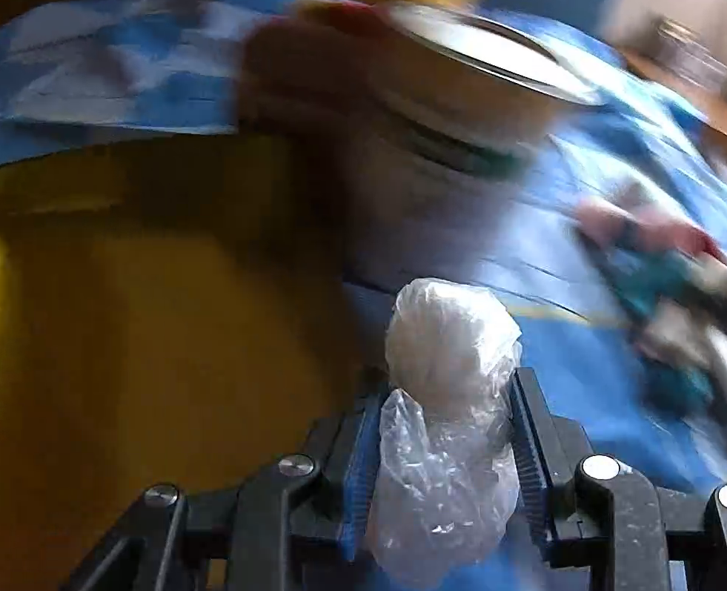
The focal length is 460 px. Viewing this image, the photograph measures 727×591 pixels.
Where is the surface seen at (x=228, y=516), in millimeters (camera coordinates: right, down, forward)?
(-26, 40, 74)

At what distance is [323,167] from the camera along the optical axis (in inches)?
12.69

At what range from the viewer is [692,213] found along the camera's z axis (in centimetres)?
49.3

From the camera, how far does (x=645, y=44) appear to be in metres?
1.11

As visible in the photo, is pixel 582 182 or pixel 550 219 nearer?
pixel 550 219

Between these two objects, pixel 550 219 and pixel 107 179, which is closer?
pixel 107 179

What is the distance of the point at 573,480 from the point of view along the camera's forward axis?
0.07 meters

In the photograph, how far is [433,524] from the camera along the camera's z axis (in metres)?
0.09

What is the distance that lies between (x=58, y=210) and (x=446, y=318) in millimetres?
327

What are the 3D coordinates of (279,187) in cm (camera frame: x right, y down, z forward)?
(-6.2, -7.7, 32.2)

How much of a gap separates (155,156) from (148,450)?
0.20m

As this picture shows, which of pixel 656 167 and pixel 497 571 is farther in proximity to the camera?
pixel 656 167

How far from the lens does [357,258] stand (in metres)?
0.30

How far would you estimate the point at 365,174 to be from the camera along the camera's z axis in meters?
0.27

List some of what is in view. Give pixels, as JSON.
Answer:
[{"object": "crumpled clear plastic bag", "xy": [450, 409]}]

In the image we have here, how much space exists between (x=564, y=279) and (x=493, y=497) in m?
0.30

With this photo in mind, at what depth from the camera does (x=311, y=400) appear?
0.24 metres

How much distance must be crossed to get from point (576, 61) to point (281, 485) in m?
0.78
